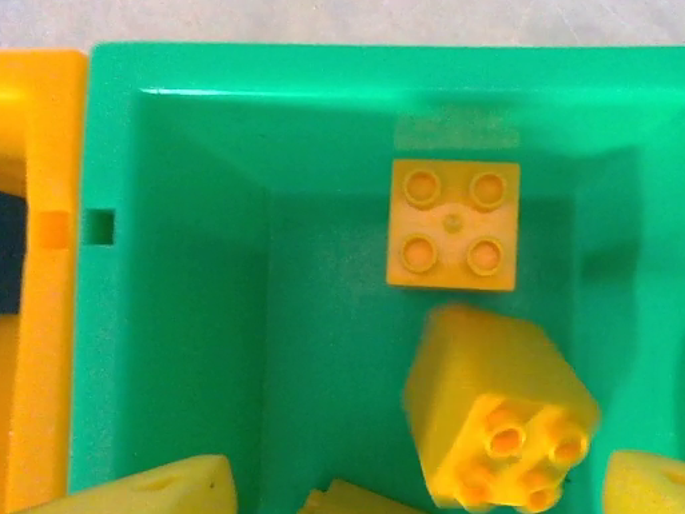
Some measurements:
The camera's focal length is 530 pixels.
Q: how far are the fingertips from the yellow bin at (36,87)? In m, please. Digits only.
0.101

Before approaching the orange brick at (455,208), how far must I move horizontally and vertically to be lined up? In m, please.
right by 0.010 / up by 0.033

how far do the fingers have to go forward to get to the orange brick at (455,208)
In m, please. Digits only.
0.054

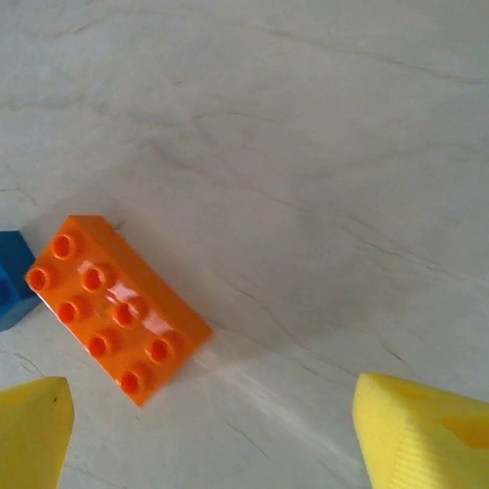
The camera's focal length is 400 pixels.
Q: how far are the fingertips from the orange brick? In m, please. Digits only.
0.049

